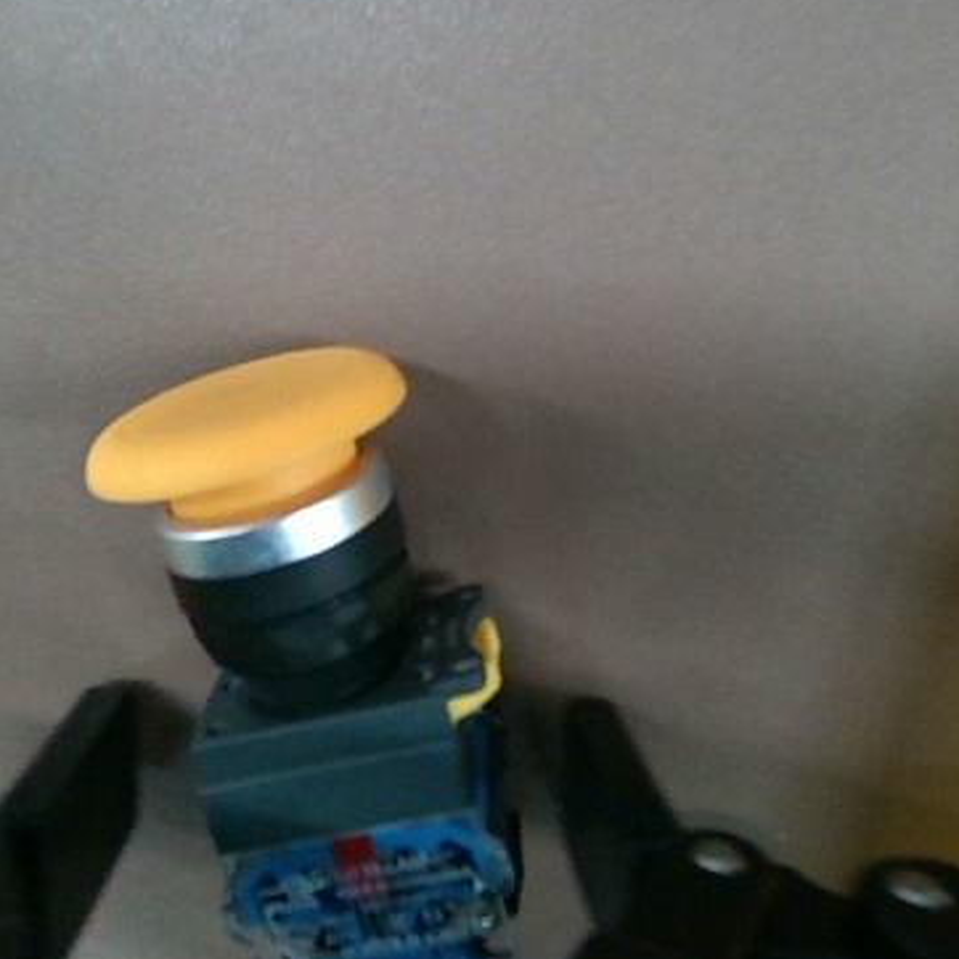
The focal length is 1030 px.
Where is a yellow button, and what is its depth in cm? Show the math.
Pixel: (255, 441)
Opposite edges: (92, 490), (404, 396)
Span in pixels = √((404 − 92)² + (490 − 396)²) = 326 px
True span ≈ 3.8 cm
Distance = focal length × true span / span in pixels = 1030 × 3.8 / 326 = 12.0 cm
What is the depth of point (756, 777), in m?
0.147
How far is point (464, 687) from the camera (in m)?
0.121
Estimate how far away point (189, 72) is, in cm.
13.5
